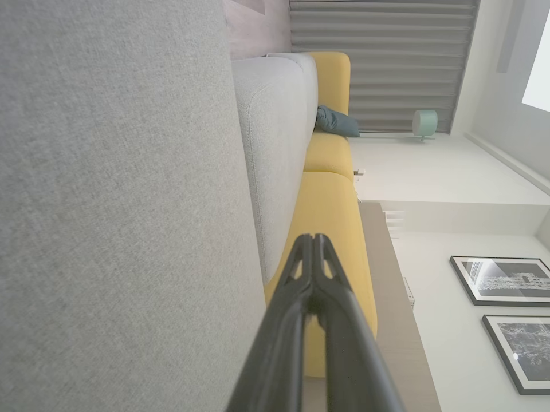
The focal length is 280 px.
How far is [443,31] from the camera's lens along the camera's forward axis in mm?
2832

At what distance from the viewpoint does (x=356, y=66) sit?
3.192 meters

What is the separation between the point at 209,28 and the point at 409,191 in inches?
81.99

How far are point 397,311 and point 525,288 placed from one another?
1052mm

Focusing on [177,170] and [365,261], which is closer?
[177,170]

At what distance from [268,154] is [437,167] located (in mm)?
2312

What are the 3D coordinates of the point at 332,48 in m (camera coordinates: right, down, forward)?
(0.655, -1.814, 3.202)

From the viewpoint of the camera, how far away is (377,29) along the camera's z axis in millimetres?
2996

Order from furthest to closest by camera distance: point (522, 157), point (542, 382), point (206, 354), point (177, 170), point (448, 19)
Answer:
point (448, 19), point (522, 157), point (542, 382), point (206, 354), point (177, 170)

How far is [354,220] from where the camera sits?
1236mm

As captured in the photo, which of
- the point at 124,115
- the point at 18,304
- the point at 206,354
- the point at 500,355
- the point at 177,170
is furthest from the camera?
the point at 500,355

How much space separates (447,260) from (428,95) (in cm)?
227.8

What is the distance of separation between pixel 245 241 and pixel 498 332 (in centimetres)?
150.5

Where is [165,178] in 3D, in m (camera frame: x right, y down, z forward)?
(-0.080, -0.020, 0.218)

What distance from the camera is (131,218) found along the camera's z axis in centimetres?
18.4

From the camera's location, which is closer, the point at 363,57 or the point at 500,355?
the point at 500,355

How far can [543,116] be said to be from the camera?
2099 millimetres

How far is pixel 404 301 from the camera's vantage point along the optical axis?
1.084 meters

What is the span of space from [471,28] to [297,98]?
2984mm

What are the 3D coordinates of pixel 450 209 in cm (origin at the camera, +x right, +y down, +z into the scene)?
(129.3, 2.4, 190.9)

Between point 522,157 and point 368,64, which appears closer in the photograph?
point 522,157

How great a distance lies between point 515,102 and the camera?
2446mm

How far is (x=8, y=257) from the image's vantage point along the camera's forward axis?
12.0 centimetres
